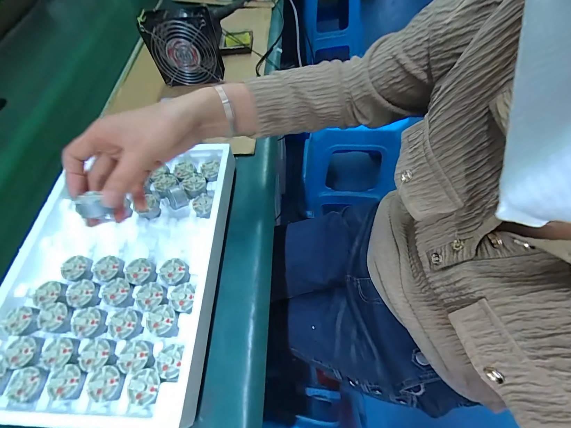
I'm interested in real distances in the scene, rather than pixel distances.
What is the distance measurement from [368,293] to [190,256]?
271 mm

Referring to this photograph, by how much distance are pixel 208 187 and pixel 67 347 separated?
241 mm

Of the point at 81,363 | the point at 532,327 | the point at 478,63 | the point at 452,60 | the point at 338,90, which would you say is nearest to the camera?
the point at 532,327

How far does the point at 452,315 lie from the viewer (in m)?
0.23

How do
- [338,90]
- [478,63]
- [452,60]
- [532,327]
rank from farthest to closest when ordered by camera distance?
[338,90] > [452,60] > [478,63] > [532,327]

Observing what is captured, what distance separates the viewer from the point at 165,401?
25.5cm

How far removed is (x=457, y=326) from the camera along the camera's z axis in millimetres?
224

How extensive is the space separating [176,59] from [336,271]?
0.49 m

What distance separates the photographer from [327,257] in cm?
47.5

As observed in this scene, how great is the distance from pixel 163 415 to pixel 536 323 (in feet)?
1.01

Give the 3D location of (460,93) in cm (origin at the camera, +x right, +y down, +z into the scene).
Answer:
(14.1, -9.7, 21.3)

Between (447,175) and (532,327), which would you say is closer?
(532,327)

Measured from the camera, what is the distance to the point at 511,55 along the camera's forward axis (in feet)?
0.63

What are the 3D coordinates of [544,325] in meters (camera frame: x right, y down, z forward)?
(0.165, 0.071, 0.169)

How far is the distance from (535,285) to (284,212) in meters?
1.06

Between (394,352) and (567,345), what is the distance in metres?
0.24

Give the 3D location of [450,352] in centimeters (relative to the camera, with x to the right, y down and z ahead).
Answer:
(19.3, 16.2, 30.9)

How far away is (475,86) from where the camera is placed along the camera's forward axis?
0.21m

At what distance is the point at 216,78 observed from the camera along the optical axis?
0.53m

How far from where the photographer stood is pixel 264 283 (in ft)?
1.14

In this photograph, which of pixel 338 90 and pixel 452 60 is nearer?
pixel 452 60

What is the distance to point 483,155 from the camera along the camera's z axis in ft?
0.74

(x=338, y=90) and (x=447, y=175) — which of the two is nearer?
(x=447, y=175)
